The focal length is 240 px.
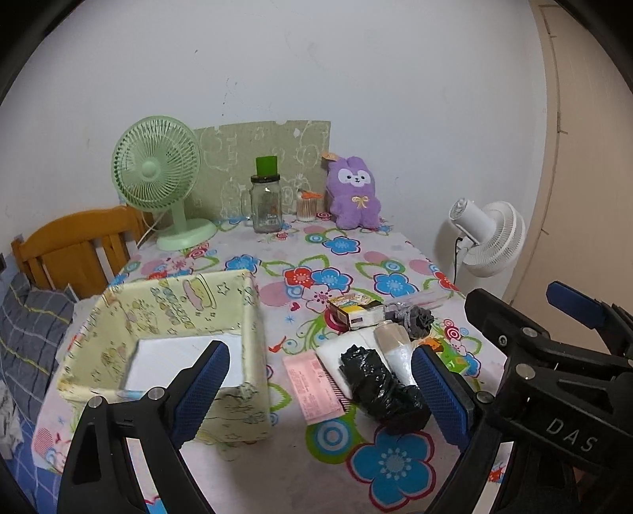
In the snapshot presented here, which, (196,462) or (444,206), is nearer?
(196,462)

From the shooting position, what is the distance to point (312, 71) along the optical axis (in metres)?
0.500

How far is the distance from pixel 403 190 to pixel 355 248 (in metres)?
0.376

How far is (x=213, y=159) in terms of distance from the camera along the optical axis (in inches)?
23.22

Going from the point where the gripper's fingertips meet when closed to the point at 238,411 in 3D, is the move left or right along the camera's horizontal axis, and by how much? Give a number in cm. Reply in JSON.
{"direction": "left", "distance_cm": 5.7}

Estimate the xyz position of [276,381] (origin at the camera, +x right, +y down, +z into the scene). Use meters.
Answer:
(-0.047, 0.118, 0.252)

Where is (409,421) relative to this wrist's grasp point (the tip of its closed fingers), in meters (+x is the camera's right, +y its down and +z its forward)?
(0.082, 0.096, 0.050)

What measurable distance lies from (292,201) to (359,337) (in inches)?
21.12

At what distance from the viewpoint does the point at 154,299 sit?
0.244 metres

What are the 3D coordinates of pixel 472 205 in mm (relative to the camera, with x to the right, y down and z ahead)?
(485, -223, 638)

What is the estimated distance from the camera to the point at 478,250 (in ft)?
2.261

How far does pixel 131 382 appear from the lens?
0.692 feet

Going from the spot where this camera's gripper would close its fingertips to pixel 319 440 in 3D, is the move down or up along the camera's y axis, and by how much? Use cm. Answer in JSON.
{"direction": "down", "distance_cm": 12.1}

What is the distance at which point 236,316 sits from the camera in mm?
279

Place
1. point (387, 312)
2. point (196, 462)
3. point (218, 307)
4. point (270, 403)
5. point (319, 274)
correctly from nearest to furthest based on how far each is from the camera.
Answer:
point (196, 462) → point (270, 403) → point (218, 307) → point (387, 312) → point (319, 274)

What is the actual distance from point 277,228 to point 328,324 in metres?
0.345

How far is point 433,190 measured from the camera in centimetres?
76.2

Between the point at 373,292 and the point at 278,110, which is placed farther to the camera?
the point at 278,110

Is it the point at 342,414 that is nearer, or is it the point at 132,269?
the point at 342,414

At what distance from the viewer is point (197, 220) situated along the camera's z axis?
0.628 meters

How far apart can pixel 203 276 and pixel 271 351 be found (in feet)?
0.402

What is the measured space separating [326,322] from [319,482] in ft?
0.702

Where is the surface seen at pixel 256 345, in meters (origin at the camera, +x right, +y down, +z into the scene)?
(-0.051, 0.057, 0.190)

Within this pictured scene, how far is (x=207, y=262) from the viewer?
0.472 meters

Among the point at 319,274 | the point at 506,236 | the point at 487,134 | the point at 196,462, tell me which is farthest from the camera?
the point at 487,134

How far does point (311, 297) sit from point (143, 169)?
423 millimetres

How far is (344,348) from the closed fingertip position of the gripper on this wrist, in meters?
0.143
